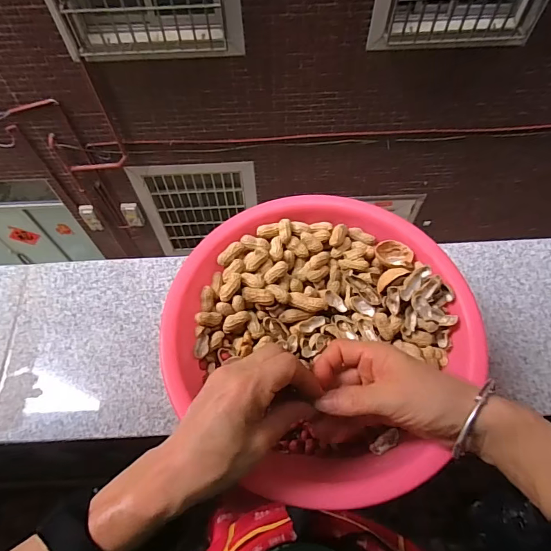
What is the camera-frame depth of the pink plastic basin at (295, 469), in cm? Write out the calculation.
Opposite edges: (160, 352), (487, 352)
True span across the view ~ 30.6 cm
Apparent span = 487 - 160 = 327 px
Focal length ~ 410 px
Distance = focal length * true span / apparent span = 410 * 30.6 / 327 = 38.4 cm
